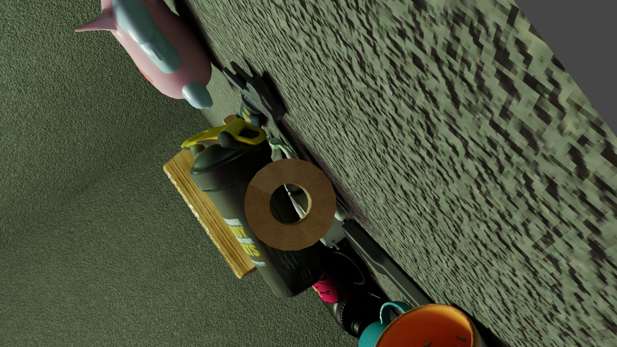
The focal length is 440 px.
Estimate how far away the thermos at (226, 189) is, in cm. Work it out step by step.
Opposite edges: (216, 127), (288, 298)
Actual size across the line of sight ~ 22.2 cm
Apparent size = sqrt((288 - 216)**2 + (298 - 127)**2) = 186 px
Distance from the camera = focal length * actual size / apparent size = 440 * 22.2 / 186 = 52.5 cm
